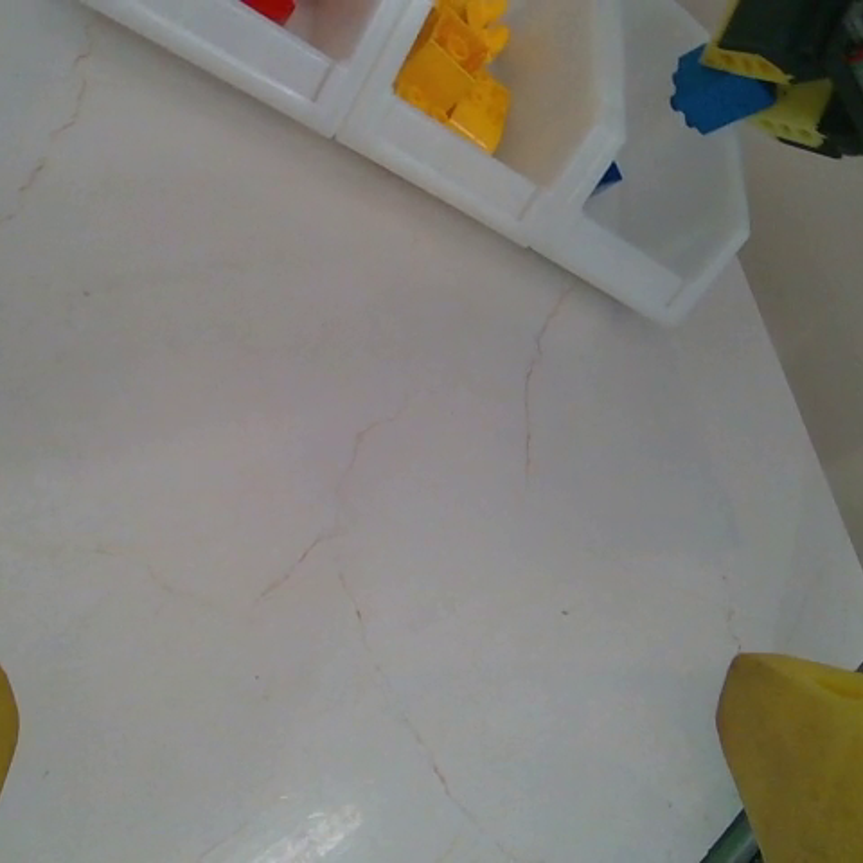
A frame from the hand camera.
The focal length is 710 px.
The blue lego at (714,99): how do the jaws need to move on all three axes to get there in mm? No need to be exact. Just the number. Use signs: + is left and down and forward. -> (-184, -69, 334)
